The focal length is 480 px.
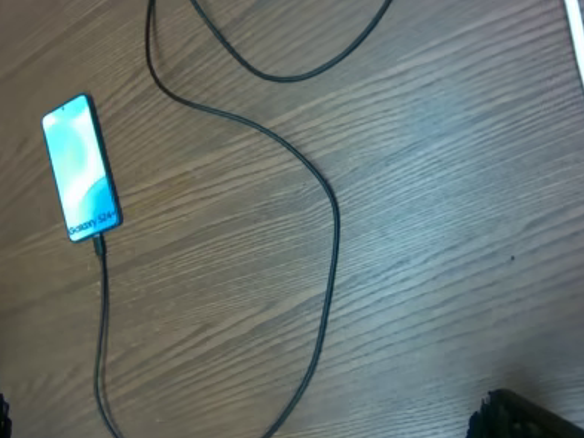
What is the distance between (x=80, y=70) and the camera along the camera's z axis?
21.42 inches

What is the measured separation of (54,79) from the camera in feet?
1.83

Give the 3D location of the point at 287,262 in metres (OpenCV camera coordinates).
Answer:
(-0.005, 0.041, 0.455)

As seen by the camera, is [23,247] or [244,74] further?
[23,247]

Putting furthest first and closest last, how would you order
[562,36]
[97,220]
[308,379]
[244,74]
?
[97,220]
[244,74]
[308,379]
[562,36]

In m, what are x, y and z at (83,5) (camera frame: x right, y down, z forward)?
(-0.241, -0.248, 0.545)

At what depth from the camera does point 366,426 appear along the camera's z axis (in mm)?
426

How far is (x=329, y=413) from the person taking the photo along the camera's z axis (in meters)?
0.44

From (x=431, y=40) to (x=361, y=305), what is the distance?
0.23 metres

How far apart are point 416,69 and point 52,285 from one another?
0.46 m

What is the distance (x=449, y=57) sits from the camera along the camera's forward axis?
1.357ft

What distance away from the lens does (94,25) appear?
1.769 ft

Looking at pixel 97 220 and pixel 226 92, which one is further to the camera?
pixel 97 220

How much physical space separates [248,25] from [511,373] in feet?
1.27

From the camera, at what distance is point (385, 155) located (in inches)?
16.86

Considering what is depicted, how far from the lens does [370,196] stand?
0.43 m

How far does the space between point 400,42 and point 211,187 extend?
0.22 meters

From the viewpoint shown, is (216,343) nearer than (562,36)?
No

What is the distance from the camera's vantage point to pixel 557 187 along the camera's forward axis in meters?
0.39

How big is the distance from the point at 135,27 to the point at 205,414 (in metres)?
0.42

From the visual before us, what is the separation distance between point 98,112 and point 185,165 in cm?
13.3

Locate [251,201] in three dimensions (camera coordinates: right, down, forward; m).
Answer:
(-0.040, -0.017, 0.468)

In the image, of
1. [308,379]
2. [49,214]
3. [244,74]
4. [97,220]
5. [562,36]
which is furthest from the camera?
[49,214]
